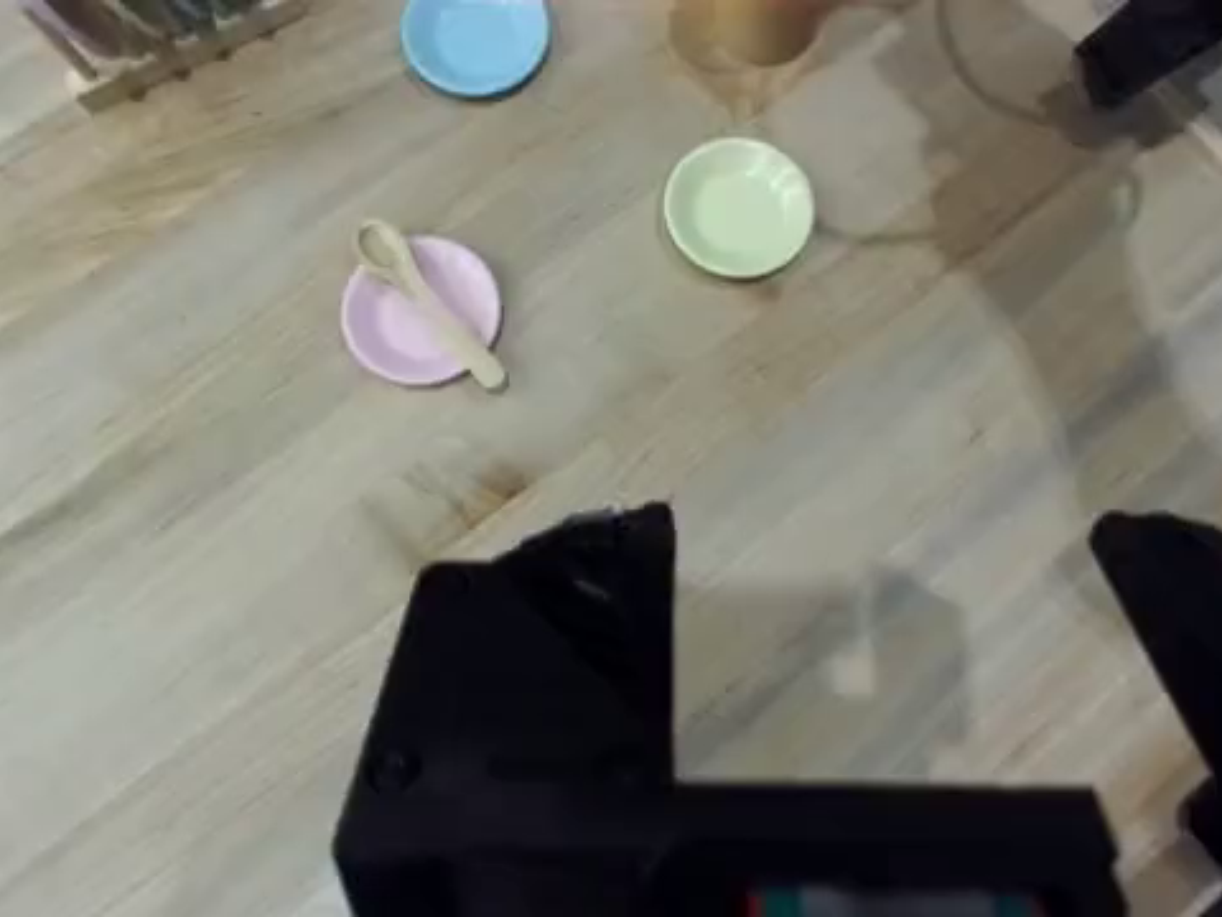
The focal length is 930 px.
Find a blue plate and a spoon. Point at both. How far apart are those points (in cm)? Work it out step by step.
Blue plate: pixel (472, 39), depth ≈ 50.8 cm
Spoon: pixel (383, 245), depth ≈ 47.1 cm
Difference in the image plane ≈ 12.7 cm
Depth difference = 50.8 - 47.1 = 3.7 cm
Distance = √(difference in the image plane² + depth difference²) = √(12.7² + 3.7²) = 13.2 cm
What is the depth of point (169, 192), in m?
0.486
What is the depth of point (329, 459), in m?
0.460
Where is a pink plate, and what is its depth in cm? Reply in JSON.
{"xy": [398, 355], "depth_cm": 46.8}
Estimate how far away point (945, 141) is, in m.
0.513
